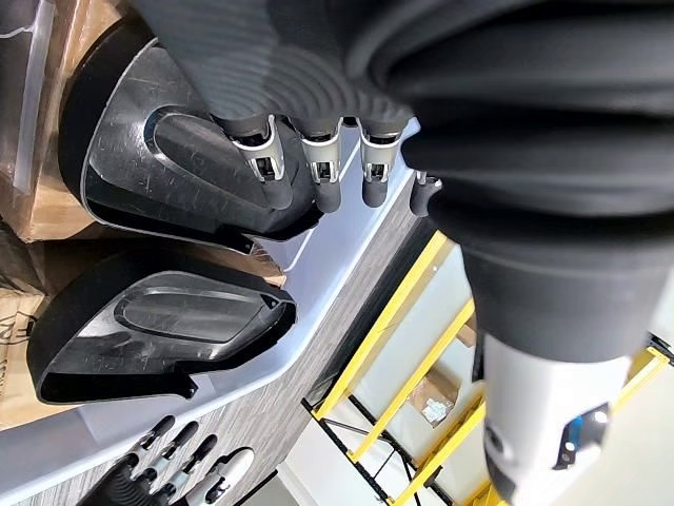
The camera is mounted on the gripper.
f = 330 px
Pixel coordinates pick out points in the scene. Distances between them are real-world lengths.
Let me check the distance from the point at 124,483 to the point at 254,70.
29.8 centimeters
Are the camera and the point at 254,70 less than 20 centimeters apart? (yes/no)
Yes
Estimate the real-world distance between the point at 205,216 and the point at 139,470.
24.0 centimeters
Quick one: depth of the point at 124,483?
24.4 centimeters
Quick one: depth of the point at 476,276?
6.7 centimeters
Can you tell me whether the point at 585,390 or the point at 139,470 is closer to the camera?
The point at 585,390
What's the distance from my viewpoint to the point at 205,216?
36.4 centimeters
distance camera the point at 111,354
30.4 centimeters
